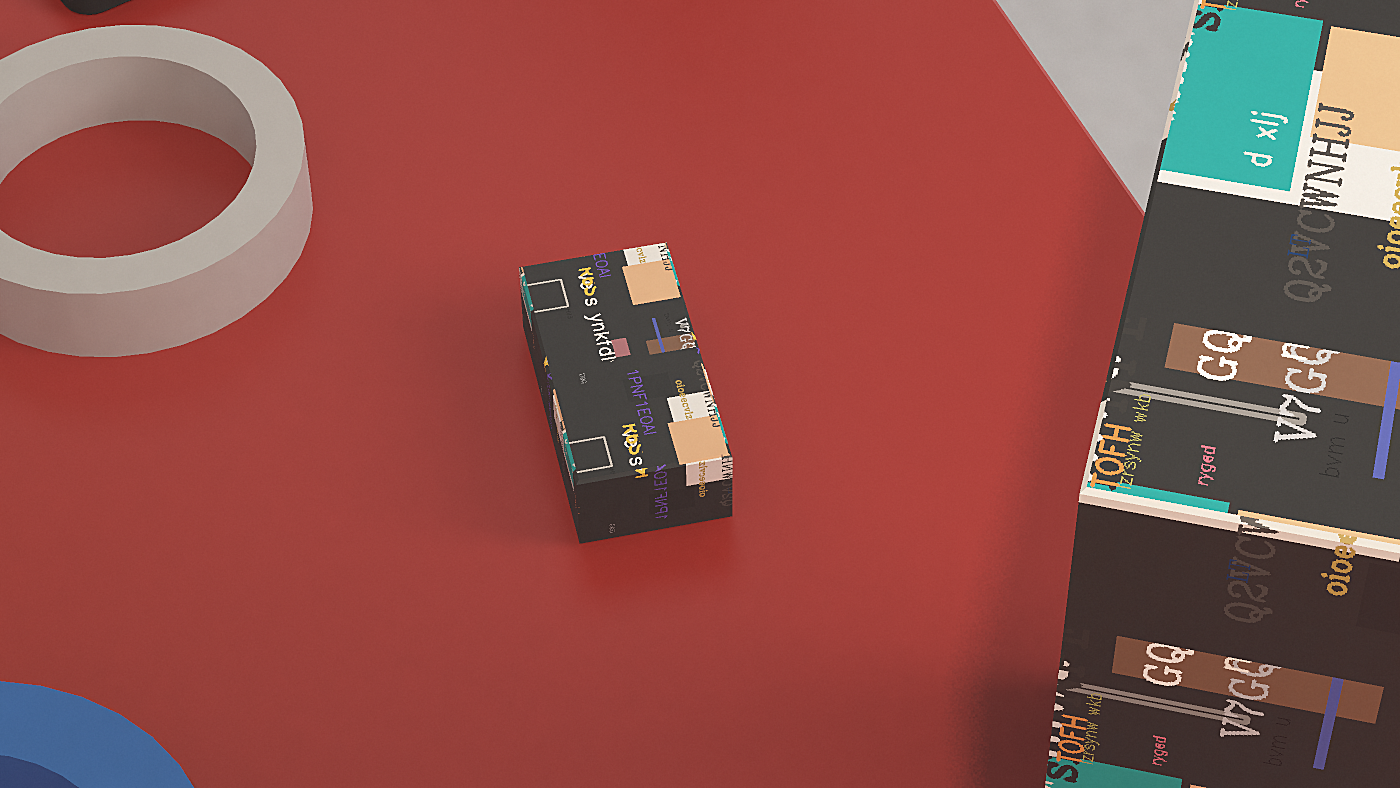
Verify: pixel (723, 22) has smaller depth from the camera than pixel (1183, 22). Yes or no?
yes
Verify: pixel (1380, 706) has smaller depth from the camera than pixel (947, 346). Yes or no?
yes
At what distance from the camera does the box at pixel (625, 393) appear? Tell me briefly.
Estimated at 83.9cm.
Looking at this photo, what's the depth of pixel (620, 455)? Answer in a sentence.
I'd say 82.6cm.
